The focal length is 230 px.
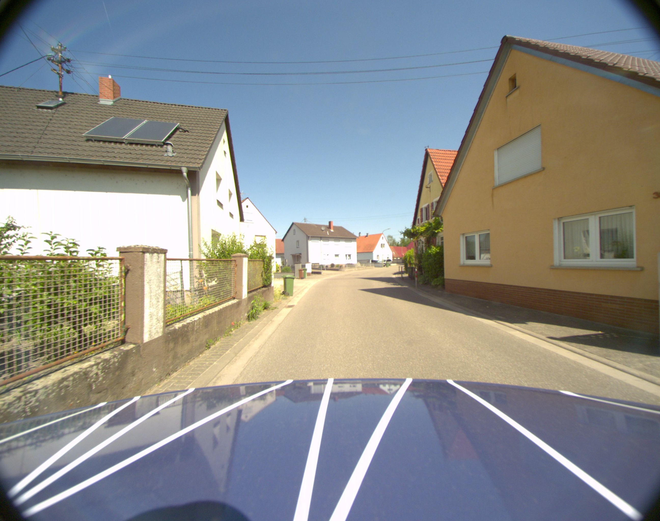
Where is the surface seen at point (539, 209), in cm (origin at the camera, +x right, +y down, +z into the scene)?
(565, -146, 630)

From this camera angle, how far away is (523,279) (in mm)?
6798

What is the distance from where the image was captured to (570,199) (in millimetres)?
5595

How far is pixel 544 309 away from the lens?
6.27m

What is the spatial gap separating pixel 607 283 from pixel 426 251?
9.42 metres

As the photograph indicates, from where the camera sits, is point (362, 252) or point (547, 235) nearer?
point (547, 235)

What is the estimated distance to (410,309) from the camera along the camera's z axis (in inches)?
313

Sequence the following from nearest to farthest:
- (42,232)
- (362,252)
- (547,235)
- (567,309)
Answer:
(567,309), (547,235), (42,232), (362,252)

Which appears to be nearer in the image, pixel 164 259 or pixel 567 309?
pixel 567 309

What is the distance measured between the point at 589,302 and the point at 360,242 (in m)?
59.8

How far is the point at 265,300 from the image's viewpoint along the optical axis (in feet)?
25.4

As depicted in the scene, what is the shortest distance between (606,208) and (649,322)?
7.78 ft

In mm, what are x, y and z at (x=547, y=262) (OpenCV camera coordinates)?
(5729, -21, 6144)

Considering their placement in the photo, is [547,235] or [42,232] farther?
[42,232]

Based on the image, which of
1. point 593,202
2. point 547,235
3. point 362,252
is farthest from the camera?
point 362,252

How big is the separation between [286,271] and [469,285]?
21797 millimetres

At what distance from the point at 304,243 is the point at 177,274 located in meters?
39.9

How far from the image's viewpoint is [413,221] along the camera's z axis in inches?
700

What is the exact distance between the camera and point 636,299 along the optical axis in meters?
4.56

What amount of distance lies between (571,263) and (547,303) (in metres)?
1.17

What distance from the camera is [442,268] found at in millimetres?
12155

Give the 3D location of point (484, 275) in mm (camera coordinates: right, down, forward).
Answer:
(5423, 435, 8224)

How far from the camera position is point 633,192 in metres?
4.56
